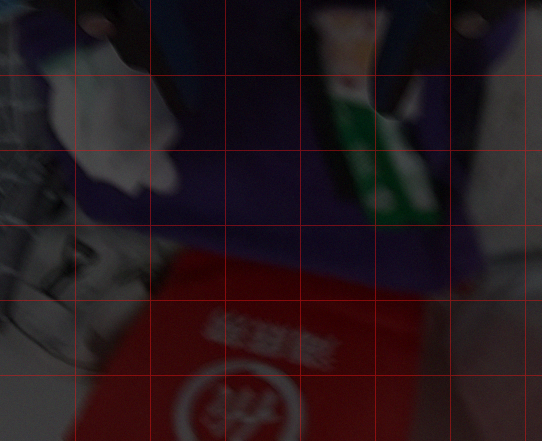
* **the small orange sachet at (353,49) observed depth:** 21.3 cm
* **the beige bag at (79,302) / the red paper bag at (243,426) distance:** 20.6 cm
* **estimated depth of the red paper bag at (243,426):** 24.6 cm
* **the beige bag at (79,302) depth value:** 36.0 cm
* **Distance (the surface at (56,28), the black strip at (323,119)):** 21.7 cm
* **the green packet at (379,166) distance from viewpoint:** 26.9 cm
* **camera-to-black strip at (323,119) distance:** 26.8 cm
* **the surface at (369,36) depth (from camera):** 20.1 cm
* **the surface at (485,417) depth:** 22.5 cm
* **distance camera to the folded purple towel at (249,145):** 30.8 cm
